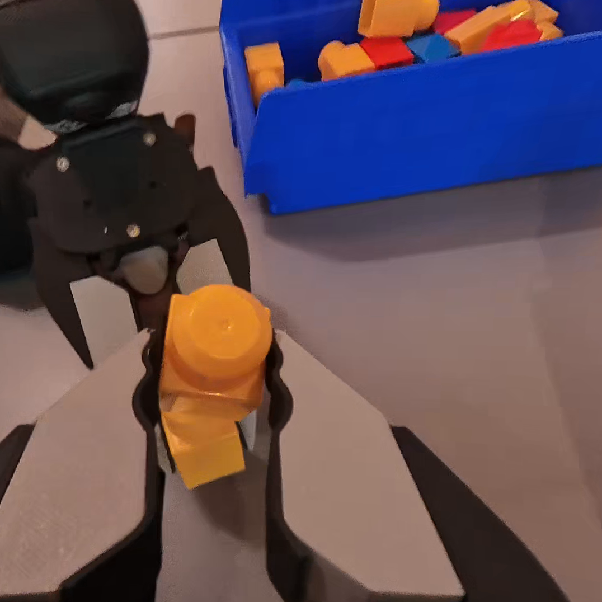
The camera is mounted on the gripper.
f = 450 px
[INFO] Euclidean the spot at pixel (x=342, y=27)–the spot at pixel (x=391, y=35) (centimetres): 5.0
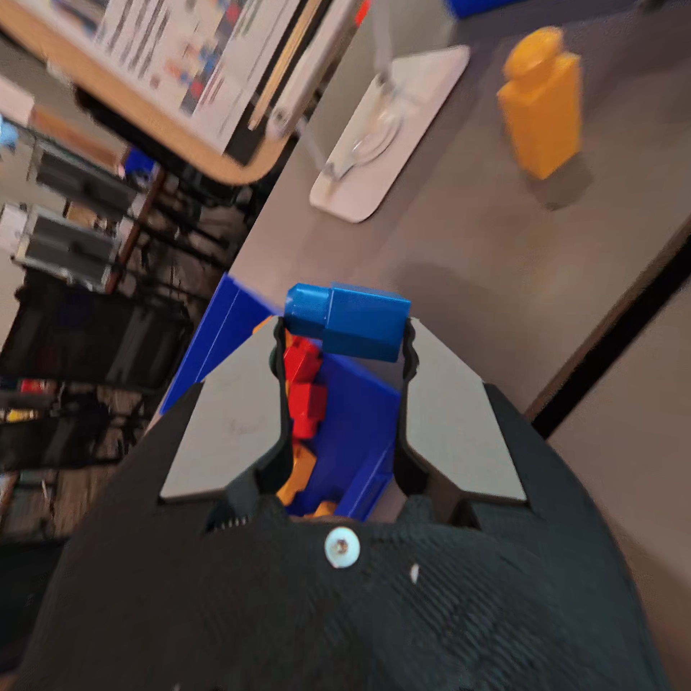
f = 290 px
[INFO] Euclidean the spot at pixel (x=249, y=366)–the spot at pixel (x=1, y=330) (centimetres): 687.4
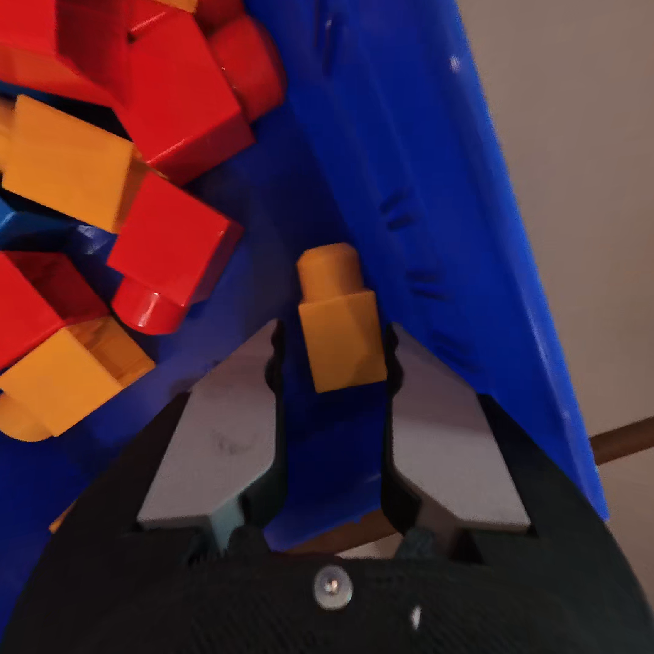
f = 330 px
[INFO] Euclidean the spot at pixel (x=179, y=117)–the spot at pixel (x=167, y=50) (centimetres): 1.9
